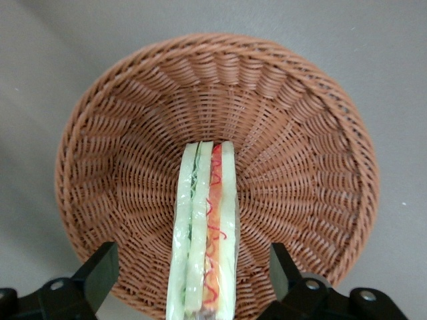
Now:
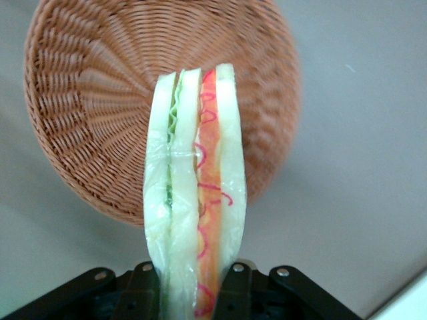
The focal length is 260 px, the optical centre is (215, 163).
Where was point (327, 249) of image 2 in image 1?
out of view
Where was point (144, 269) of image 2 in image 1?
on the gripper
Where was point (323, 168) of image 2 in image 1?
[348, 281]
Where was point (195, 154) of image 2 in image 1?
moved
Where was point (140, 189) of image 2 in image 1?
[160, 271]
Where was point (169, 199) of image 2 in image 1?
moved
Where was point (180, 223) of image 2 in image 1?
moved
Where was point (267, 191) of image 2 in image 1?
hidden
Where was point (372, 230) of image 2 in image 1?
out of view
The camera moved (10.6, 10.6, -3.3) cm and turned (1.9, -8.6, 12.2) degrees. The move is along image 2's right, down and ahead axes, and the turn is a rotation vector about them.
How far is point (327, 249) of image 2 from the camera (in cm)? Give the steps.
In image 1: out of view, so can't triangulate
Estimated depth ≈ 34.4 cm
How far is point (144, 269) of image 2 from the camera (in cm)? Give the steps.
In image 1: it moves with the camera, so can't triangulate
Estimated depth ≈ 11.6 cm
